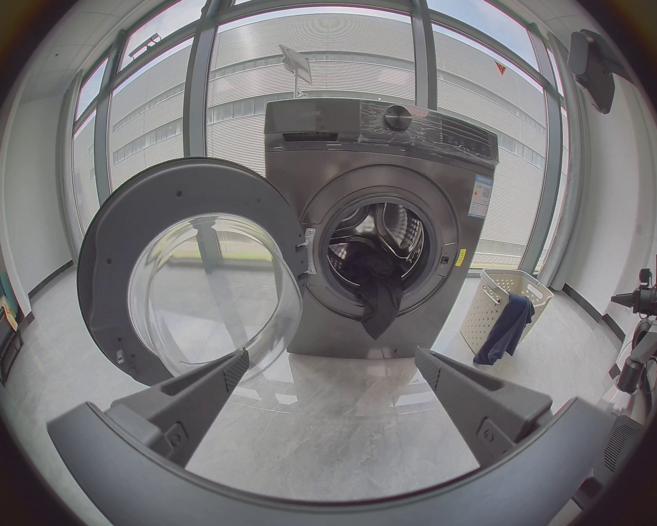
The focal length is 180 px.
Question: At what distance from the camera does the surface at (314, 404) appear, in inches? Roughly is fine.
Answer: In this image, the depth of the surface at (314, 404) is roughly 20 in.

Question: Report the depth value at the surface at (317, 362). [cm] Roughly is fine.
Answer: The surface at (317, 362) appears at a camera distance of 65 cm.

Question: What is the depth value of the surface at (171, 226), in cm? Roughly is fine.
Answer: Along the camera's viewing axis, the surface at (171, 226) is 19 cm out.

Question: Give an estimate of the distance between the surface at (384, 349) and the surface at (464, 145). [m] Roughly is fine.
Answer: distance from the surface at (384, 349) to the surface at (464, 145) is roughly 0.70 m

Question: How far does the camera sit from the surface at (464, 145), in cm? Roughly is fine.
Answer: The surface at (464, 145) lies at roughly 30 cm from the camera.

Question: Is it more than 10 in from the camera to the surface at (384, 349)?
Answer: yep

